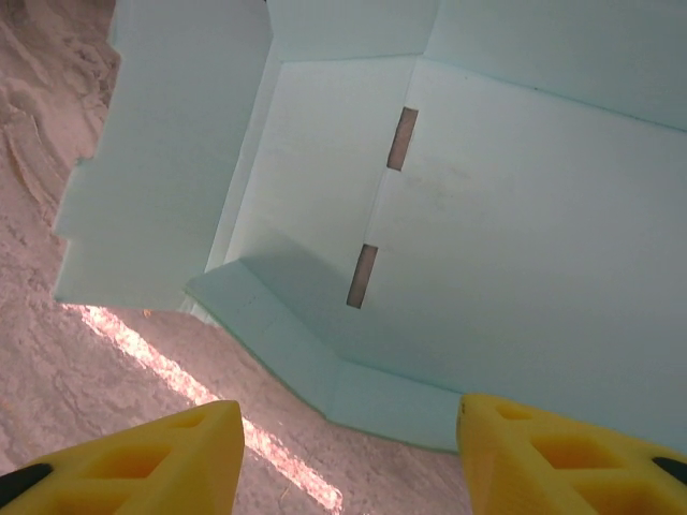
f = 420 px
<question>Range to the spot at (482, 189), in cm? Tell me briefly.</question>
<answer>I'd estimate 13 cm.</answer>
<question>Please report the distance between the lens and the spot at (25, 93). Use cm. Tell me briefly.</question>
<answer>14 cm or so.</answer>
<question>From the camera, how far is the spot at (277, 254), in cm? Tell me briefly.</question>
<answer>14 cm or so.</answer>
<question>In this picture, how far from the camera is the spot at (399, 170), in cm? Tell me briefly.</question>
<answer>I'd estimate 13 cm.</answer>
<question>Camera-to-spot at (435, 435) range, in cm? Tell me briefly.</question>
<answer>Somewhere near 12 cm.</answer>
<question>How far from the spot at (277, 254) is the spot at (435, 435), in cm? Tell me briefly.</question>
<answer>Close to 7 cm.</answer>
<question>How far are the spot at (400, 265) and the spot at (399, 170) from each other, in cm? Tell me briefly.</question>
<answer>About 3 cm apart.</answer>
